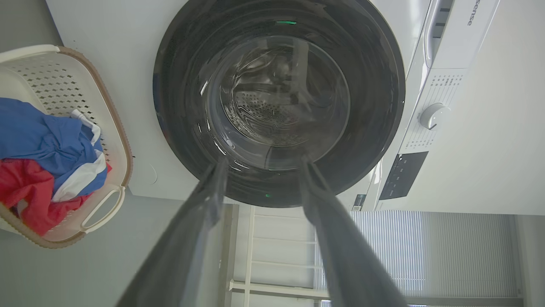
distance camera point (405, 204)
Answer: 617 mm
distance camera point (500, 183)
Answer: 583 mm
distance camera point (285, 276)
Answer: 1894 mm
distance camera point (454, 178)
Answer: 575 mm
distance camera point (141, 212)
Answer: 752 mm
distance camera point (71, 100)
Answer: 404 mm
